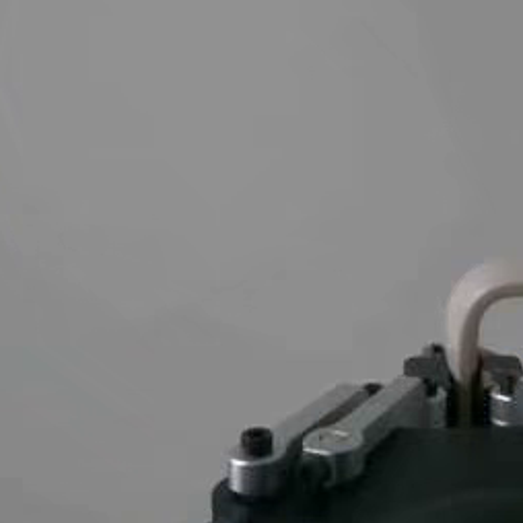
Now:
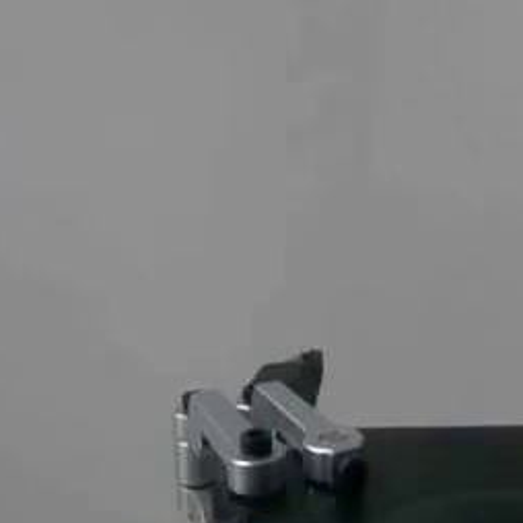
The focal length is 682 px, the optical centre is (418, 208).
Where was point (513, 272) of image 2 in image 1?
out of view
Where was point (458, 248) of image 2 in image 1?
out of view
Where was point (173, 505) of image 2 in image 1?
[286, 120]
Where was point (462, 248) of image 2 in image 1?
out of view
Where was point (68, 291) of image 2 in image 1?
out of view
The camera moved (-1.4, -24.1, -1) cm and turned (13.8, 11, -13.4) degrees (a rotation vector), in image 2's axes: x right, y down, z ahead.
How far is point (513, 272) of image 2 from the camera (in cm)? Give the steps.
In image 1: out of view, so can't triangulate
Depth by eye ≈ 58.9 cm
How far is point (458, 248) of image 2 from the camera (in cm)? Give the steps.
In image 1: out of view, so can't triangulate
Depth by eye ≈ 58.6 cm
